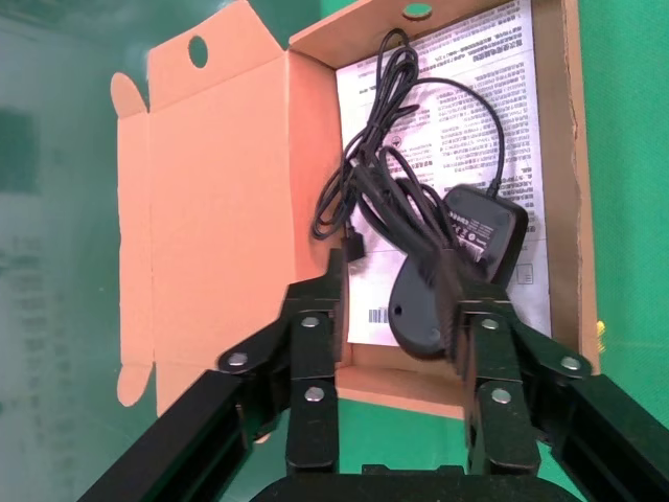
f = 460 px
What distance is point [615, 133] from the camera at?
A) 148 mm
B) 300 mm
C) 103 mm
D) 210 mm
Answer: D
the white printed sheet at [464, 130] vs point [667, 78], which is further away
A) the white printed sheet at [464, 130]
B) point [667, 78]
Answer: A
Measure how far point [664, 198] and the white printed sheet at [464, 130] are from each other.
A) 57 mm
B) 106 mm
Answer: B
